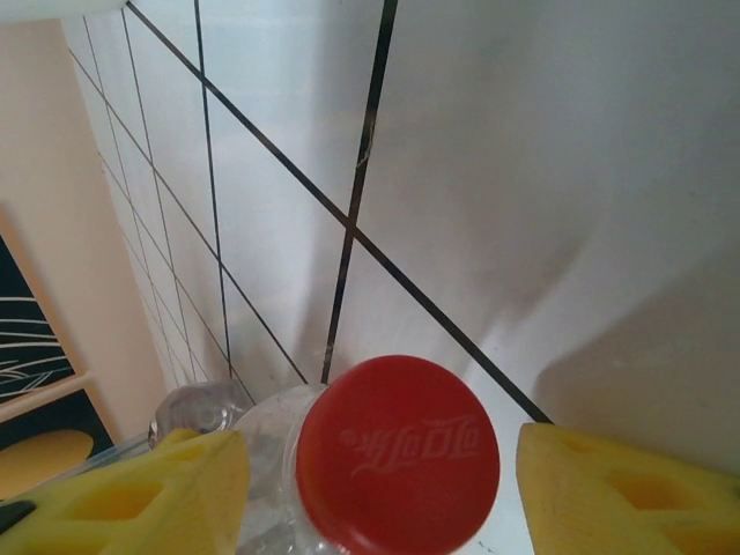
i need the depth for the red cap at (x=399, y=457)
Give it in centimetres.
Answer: 7
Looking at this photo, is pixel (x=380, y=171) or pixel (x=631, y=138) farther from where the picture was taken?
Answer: pixel (x=380, y=171)
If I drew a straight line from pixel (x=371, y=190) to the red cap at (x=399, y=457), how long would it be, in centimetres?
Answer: 7
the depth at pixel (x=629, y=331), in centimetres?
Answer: 7
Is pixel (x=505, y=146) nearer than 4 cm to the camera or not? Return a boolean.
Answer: false
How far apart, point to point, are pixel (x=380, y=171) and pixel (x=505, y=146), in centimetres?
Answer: 4
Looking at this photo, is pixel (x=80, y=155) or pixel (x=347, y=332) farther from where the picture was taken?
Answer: pixel (x=80, y=155)
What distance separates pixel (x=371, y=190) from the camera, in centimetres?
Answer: 12
